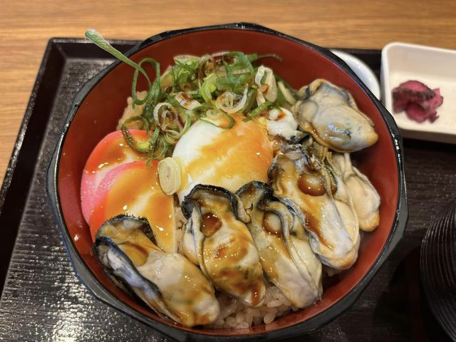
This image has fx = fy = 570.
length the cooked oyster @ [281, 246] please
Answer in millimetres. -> Approximately 51 mm.
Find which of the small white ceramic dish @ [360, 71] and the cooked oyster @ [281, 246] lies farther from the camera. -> The small white ceramic dish is deeper.
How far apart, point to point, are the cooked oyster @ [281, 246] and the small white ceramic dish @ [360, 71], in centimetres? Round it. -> It's about 14 cm.
